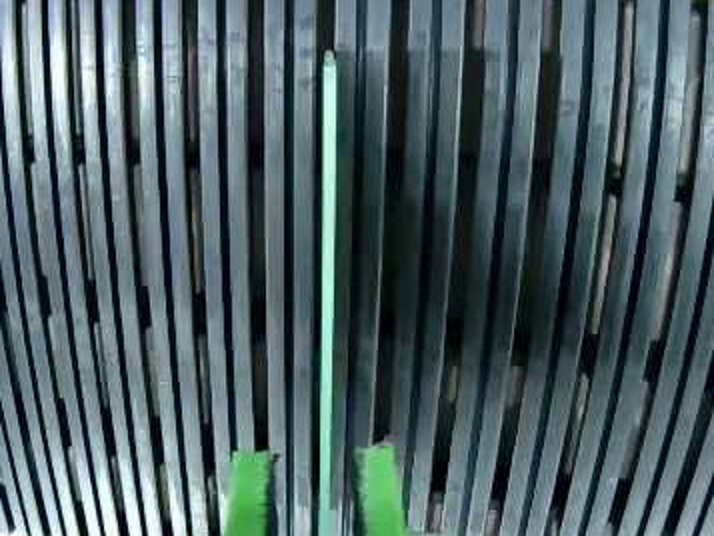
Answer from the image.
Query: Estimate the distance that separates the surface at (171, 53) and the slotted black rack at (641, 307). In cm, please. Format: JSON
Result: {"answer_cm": 12.1}
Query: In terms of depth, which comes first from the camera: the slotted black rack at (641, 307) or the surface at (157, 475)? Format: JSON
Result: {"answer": "slotted black rack at (641, 307)"}
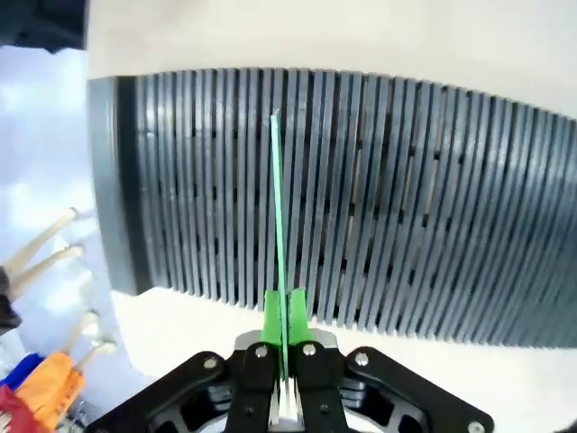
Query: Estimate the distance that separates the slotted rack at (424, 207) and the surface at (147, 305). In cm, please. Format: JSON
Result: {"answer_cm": 27.9}
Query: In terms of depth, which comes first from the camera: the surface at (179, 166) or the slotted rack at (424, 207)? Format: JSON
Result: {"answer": "slotted rack at (424, 207)"}
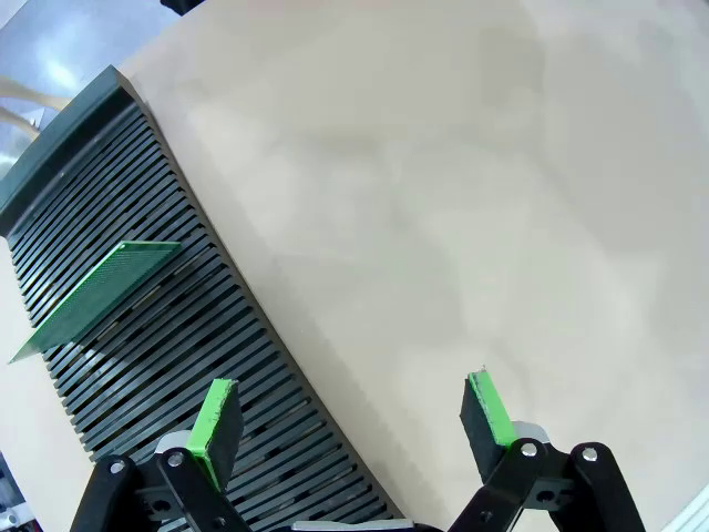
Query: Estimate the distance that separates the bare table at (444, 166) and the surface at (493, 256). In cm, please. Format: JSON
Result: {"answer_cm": 6.7}
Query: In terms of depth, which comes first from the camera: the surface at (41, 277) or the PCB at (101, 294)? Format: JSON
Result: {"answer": "PCB at (101, 294)"}
